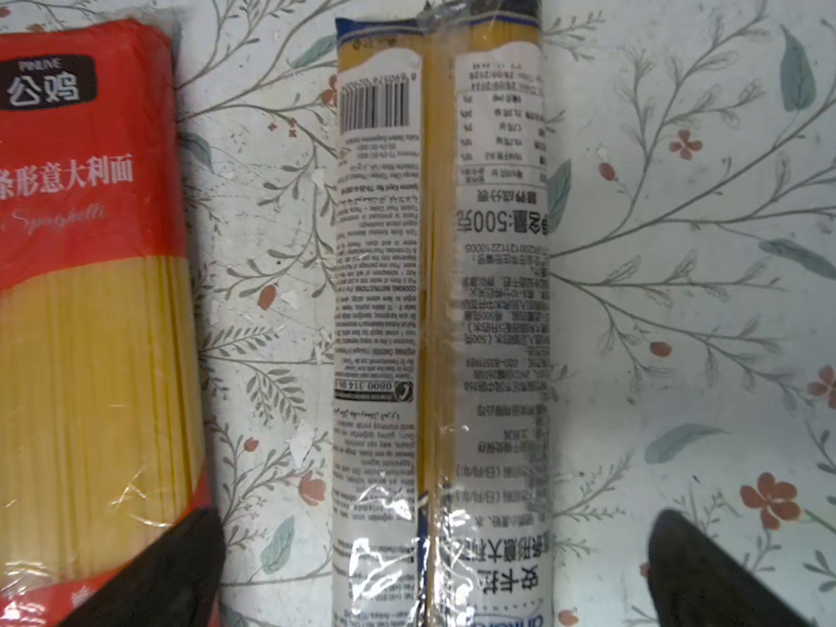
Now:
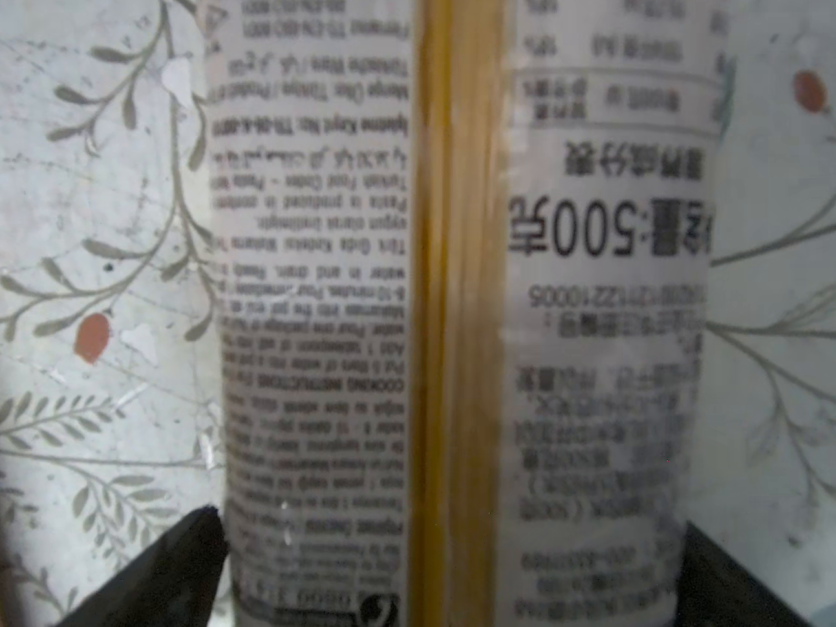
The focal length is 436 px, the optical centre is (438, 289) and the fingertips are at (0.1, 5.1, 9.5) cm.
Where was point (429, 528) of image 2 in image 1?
[426, 350]
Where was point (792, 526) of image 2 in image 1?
[628, 392]
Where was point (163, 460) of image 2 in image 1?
[295, 360]
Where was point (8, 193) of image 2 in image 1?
[236, 229]
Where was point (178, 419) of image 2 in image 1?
[304, 338]
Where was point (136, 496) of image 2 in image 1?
[279, 380]
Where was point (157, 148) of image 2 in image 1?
[306, 207]
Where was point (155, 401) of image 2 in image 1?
[294, 328]
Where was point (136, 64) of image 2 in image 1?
[300, 172]
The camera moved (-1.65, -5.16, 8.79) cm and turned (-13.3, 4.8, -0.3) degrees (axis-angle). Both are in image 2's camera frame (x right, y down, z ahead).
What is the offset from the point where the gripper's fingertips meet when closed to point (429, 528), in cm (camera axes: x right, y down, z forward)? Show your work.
Match in image 1: (426, 350)
Lens distortion: small
Without the rotation = (426, 350) rotated by (13.3, -4.8, 0.3) degrees = (389, 248)
Shift in y = 248 - 528 = -280 px
Pixels from centre = 248 - 289 = -41 px
Depth = (focal length * move down - pixels from centre * move ahead) / shift = (436 * (-5.16) - (-41) * 8.79) / (-280) = (-2249.76 - (-360.39)) / (-280) = -1889.37 / (-280) = 6.7 cm
Right of the camera ≈ -0.1 cm
Down from the camera ≈ 3.5 cm
From the fingertips = (right, down, depth) - fingertips = (-0.1, 3.5, 6.7) - (0.1, 5.1, 9.5) = (-0.2, -1.6, -2.8) cm
Would closing now pinch that exact spot? no
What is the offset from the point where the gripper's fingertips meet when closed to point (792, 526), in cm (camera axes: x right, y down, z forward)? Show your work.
Match in image 1: (628, 392)
Lens distortion: small
Without the rotation = (628, 392) rotated by (13.3, -4.8, 0.3) degrees = (581, 288)
Shift in y = 288 - 526 = -238 px
Pixels from centre = 288 - 289 = -1 px
Depth = (focal length * move down - pixels from centre * move ahead) / shift = (436 * (-5.16) - (-1) * 8.79) / (-238) = (-2249.76 - (-8.79)) / (-238) = -2240.97 / (-238) = 9.4 cm
Right of the camera ≈ 7.7 cm
Down from the camera ≈ 4.8 cm
From the fingertips = (right, down, depth) - fingertips = (7.7, 4.8, 9.4) - (0.1, 5.1, 9.5) = (7.6, -0.3, -0.1) cm
Would closing now pinch that exact spot? no
